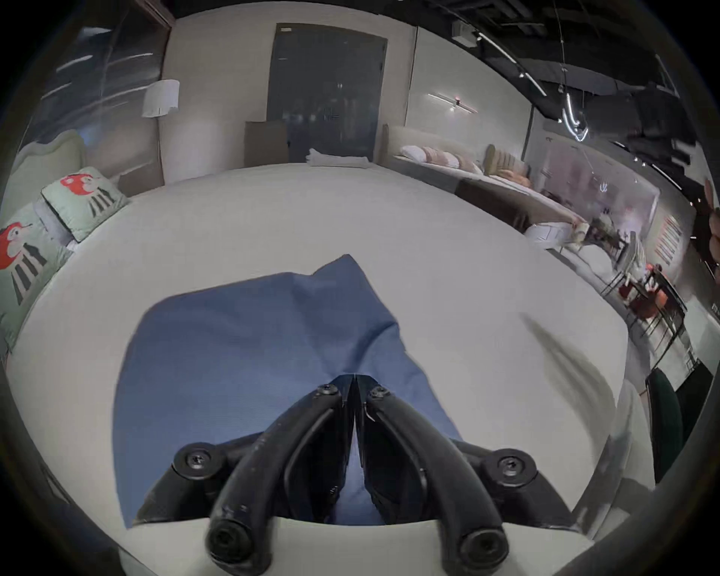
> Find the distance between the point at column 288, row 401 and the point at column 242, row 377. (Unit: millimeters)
38 millimeters
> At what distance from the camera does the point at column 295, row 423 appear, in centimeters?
6.4 centimeters
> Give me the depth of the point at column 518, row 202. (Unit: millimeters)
1220 millimeters
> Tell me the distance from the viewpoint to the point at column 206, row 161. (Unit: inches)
68.8 inches
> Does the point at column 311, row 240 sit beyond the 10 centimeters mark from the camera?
yes
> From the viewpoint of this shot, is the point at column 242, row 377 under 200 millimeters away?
yes
